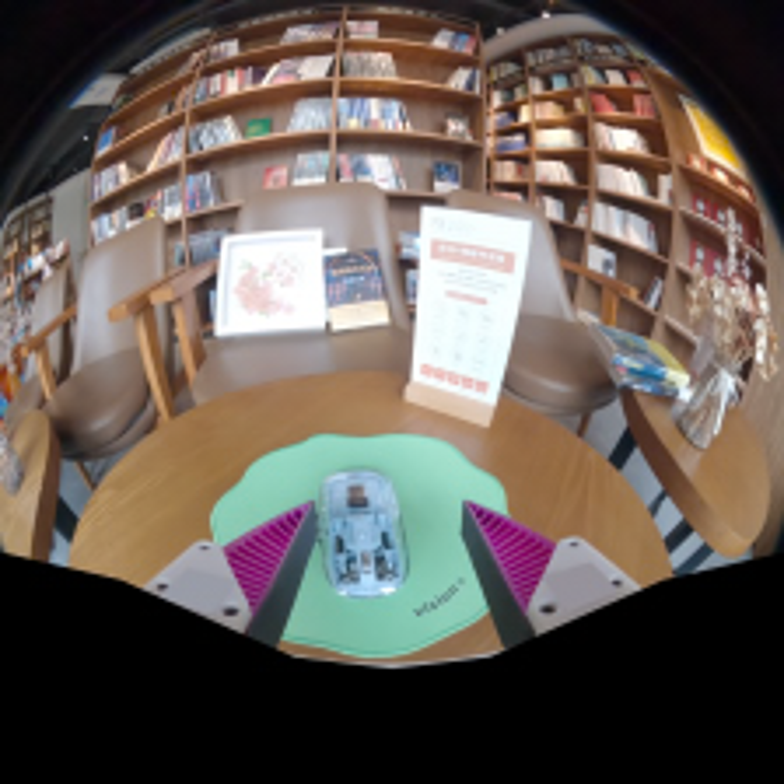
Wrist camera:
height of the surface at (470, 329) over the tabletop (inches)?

3.9 inches.

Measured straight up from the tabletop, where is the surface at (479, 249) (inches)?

7.2 inches.

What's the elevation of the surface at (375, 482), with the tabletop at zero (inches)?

0.8 inches.

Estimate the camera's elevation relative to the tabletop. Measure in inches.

8.7 inches.

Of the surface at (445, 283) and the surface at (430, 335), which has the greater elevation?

The surface at (445, 283).

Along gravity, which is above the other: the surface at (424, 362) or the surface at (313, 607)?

The surface at (424, 362).

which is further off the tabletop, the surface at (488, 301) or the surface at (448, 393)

The surface at (488, 301).

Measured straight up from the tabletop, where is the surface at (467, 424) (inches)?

0.0 inches.

